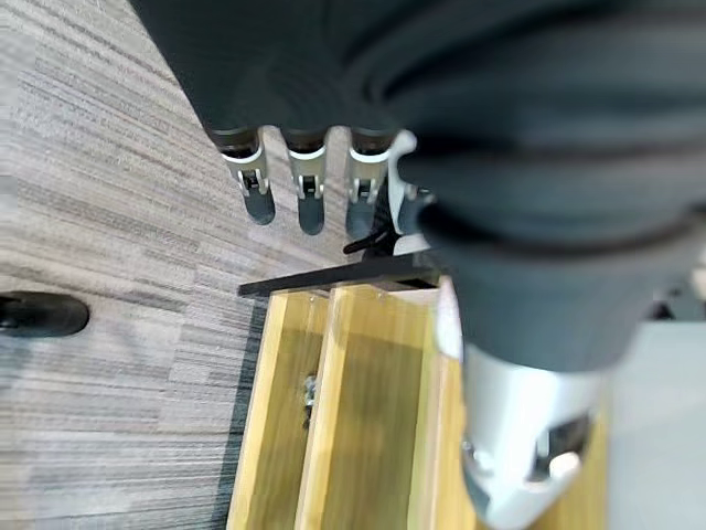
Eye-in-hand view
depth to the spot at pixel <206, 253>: 65.3 cm.
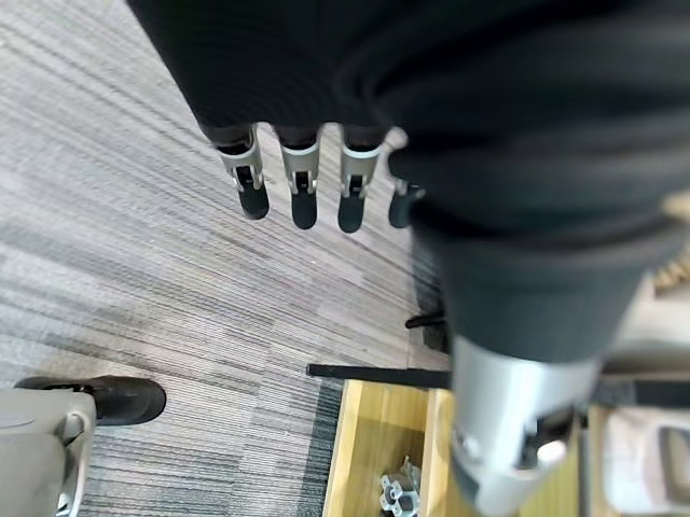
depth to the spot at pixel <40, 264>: 45.5 cm.
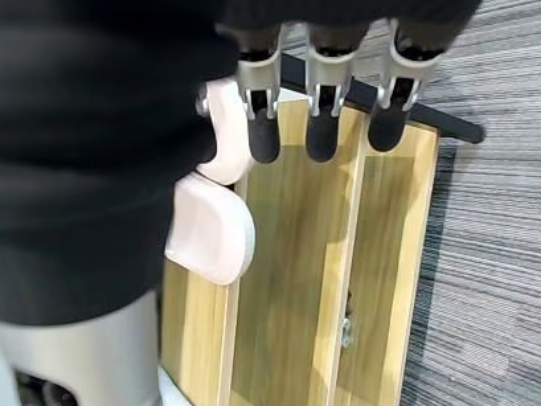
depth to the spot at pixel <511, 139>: 64.8 cm.
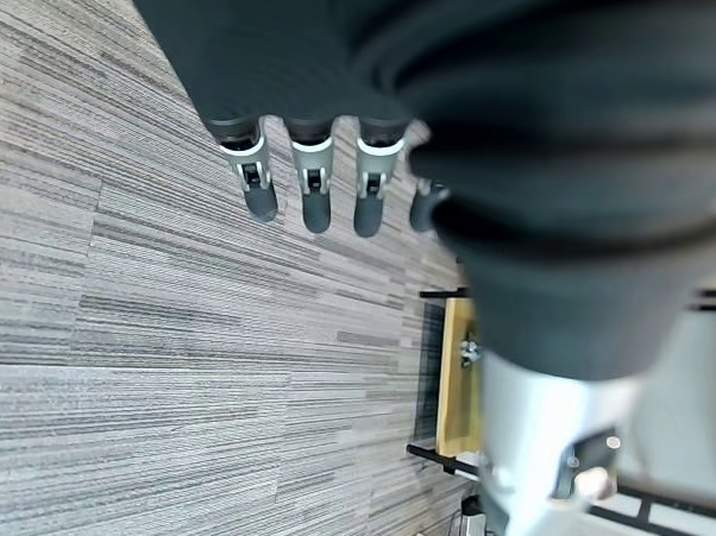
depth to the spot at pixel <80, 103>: 57.0 cm.
